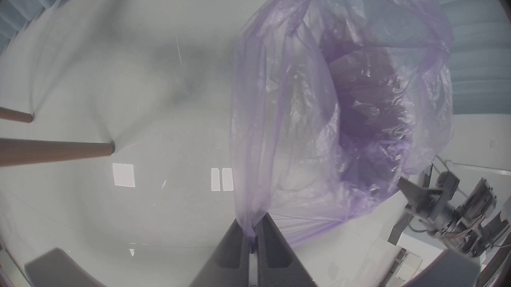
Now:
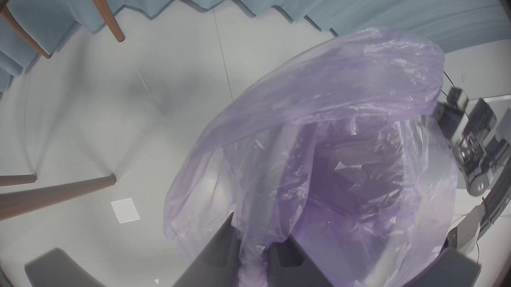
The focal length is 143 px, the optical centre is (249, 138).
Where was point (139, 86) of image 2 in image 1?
[173, 47]
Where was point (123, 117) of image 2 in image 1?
[143, 78]
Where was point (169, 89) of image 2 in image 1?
[208, 62]
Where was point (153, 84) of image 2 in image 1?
[191, 50]
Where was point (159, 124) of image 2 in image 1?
[184, 99]
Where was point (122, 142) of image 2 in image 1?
[133, 108]
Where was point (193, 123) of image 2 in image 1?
[226, 110]
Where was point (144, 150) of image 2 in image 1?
[156, 125]
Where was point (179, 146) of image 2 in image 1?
[200, 133]
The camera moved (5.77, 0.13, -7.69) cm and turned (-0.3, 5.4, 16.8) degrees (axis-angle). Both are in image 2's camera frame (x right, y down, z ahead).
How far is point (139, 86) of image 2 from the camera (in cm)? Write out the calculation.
Same point in image 1: (173, 47)
Lens distortion: too large to triangulate
Depth by eye ≈ 31.6 cm
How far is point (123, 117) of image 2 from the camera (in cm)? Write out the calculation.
Same point in image 1: (143, 78)
Lens distortion: too large to triangulate
Depth by eye ≈ 29.4 cm
